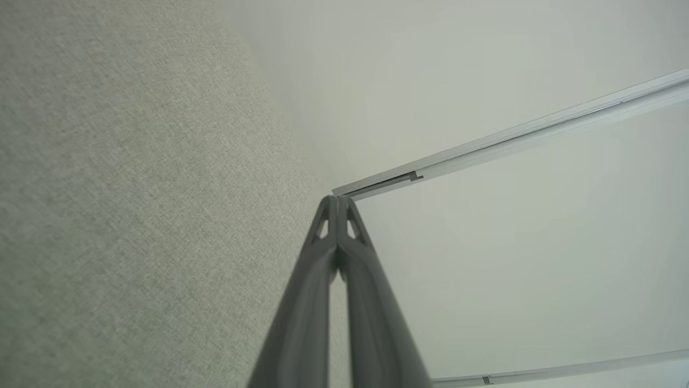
Comparing the point at [401, 131] with the point at [50, 296], the object at greater depth is the point at [401, 131].
The point at [104, 286] is at a depth of 12.7cm.
In this photo, of the point at [617, 163] and the point at [552, 236], the one closer to the camera is the point at [617, 163].
From the viewpoint of this photo, the point at [450, 131] is 61.8cm away.
The point at [50, 296] and the point at [104, 286] sit about 2.1cm from each other.
The point at [508, 223] appears at a camera distance of 66.8cm.
The vector from the point at [401, 131] to the point at [450, 131] has a length of 11.4cm.
Measured in 3D, the distance from the point at [552, 236] to the point at [617, 163] is 21.9cm.
